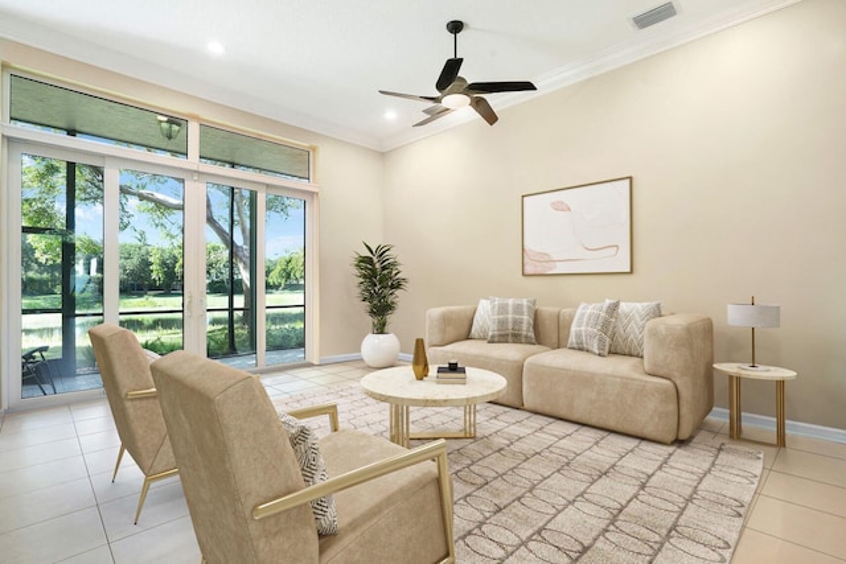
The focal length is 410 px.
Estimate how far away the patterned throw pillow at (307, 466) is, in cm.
115.4
